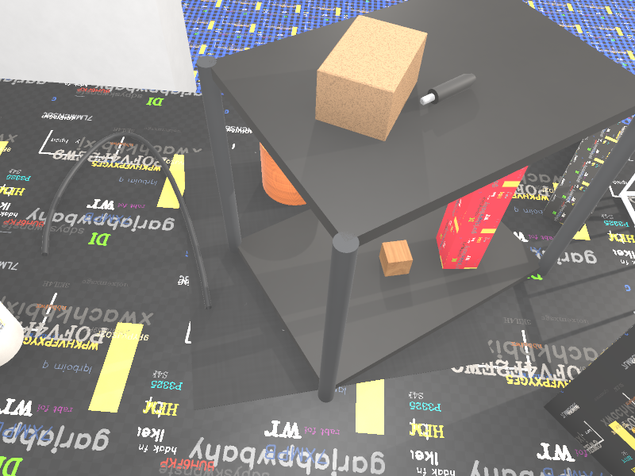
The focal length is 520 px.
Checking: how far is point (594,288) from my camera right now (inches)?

23.3

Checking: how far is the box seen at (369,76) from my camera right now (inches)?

13.2

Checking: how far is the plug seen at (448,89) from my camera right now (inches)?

15.1

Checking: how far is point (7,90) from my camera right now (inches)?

30.1

